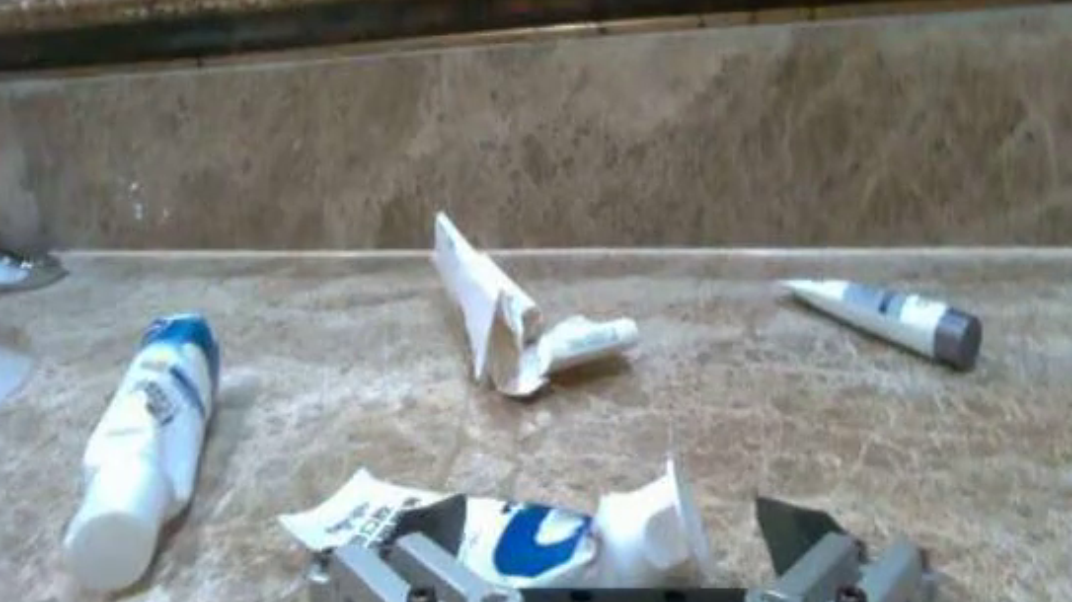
[INFO] depth order the thin capped tube at (881, 314) vs the crushed blue-and-white tube at (545, 535) - farther: The thin capped tube.
[INFO] true length of the thin capped tube at (881, 314): 90 millimeters.
[INFO] lens-to-crumpled white tube at (506, 314) distance: 330 millimeters.
